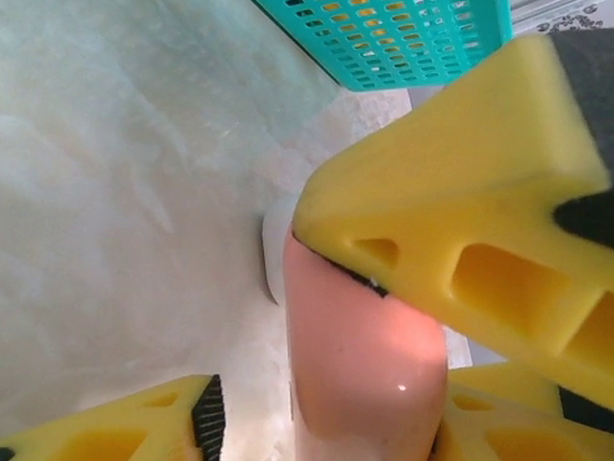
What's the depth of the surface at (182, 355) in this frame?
about 12.9 cm
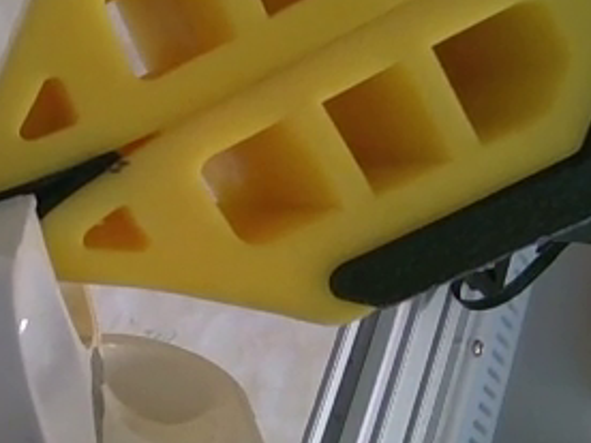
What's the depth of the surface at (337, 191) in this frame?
about 8.1 cm
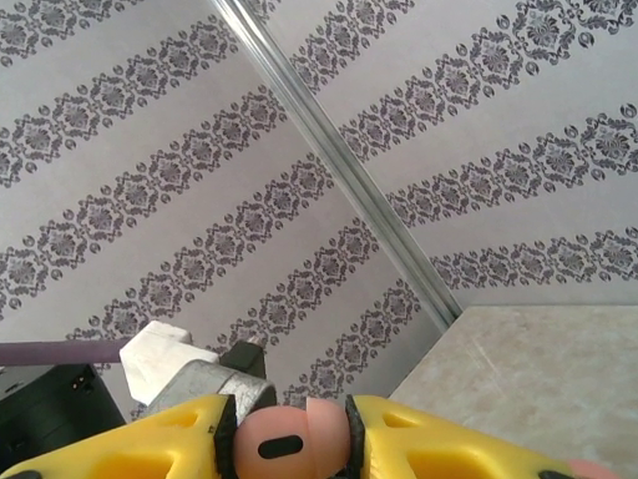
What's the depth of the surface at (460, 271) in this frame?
about 81.3 cm
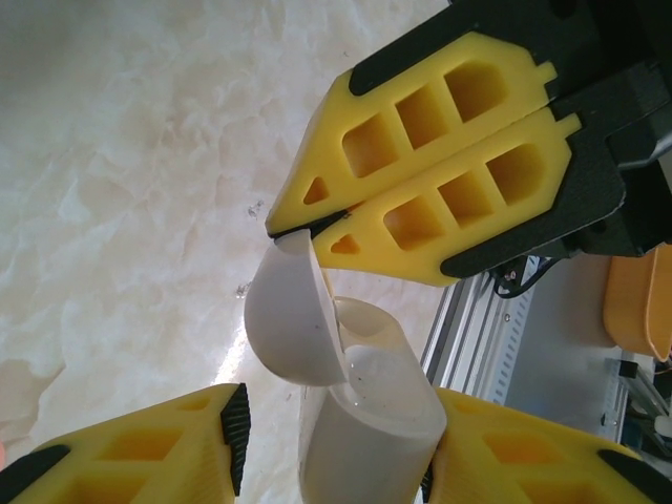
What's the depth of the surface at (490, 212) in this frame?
about 8.7 cm
